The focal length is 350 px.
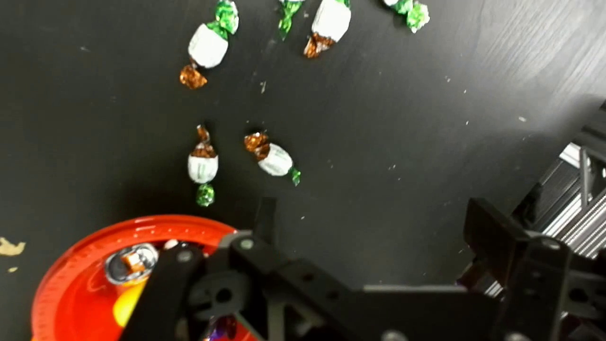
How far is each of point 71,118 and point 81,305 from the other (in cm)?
14.0

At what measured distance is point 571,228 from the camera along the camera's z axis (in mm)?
317

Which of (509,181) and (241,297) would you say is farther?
(509,181)

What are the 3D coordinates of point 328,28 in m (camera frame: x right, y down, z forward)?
(0.015, -0.093, 0.225)

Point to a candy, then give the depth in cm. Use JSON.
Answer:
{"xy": [276, 160], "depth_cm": 25.9}

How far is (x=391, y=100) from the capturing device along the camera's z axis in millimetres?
266

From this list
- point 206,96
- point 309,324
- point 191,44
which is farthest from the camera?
point 206,96

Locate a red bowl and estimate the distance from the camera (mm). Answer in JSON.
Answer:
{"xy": [137, 223], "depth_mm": 228}

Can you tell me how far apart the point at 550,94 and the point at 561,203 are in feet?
3.511

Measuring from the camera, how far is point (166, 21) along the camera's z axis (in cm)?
22.5

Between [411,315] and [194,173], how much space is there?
209 millimetres

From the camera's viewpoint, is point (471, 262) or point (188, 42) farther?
point (471, 262)

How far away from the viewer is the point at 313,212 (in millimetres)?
305

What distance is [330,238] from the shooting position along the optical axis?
1.050 ft

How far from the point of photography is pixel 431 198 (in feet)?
1.028

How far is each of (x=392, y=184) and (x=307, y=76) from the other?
0.393 ft

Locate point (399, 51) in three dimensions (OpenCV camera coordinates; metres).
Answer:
(0.068, -0.086, 0.250)

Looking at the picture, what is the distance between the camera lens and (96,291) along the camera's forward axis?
0.271 metres

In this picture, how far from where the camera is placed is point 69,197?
271 millimetres
